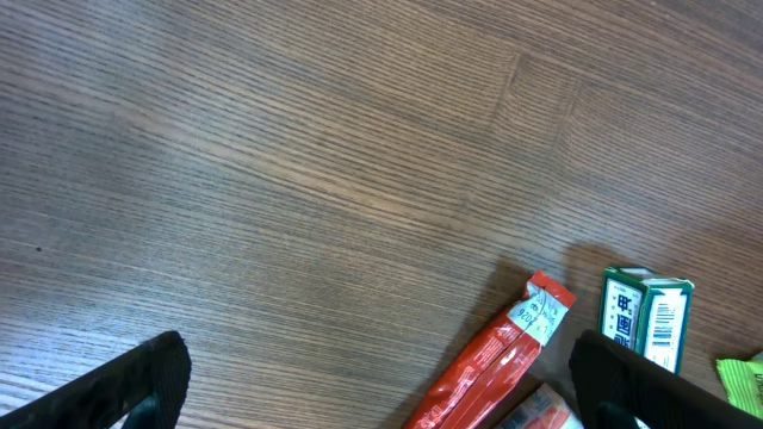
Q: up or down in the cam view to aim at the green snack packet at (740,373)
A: Down in the wrist-cam view.
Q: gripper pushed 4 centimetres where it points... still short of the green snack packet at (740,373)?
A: yes
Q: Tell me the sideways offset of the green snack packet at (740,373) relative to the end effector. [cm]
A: Something like 22.3 centimetres right.
